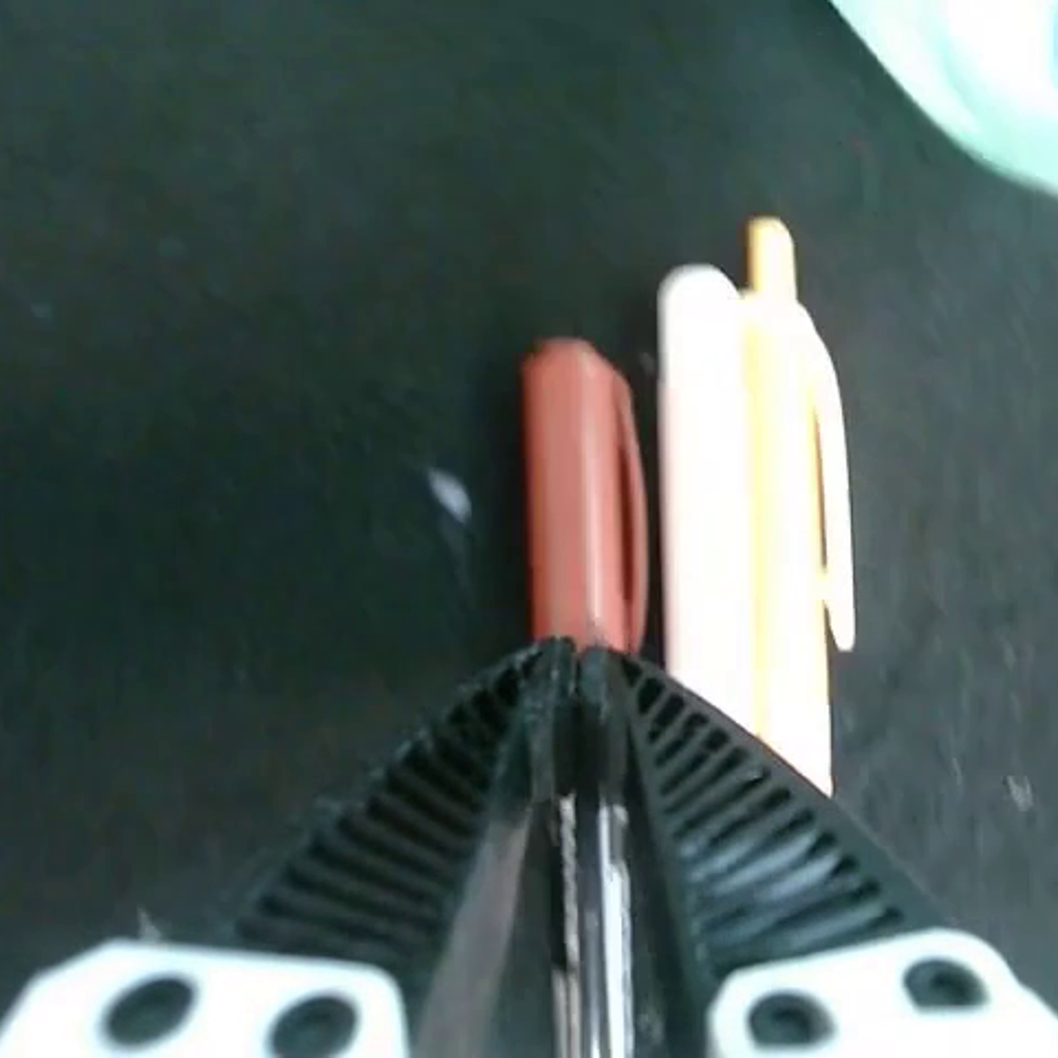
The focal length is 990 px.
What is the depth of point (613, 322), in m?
0.149
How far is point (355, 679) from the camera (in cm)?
13.5
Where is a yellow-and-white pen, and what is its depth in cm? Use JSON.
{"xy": [783, 554], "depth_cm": 14.9}
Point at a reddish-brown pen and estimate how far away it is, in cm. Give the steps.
Location: (583, 497)
Endpoints: (524, 498), (646, 494)
Apparent size = √((646 - 524)² + (498 - 494)²) = 122 px
Physical size ≈ 1.7 cm
Distance = focal length × physical size / apparent size = 990 × 1.7 / 122 = 13.8 cm
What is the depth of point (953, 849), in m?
0.166
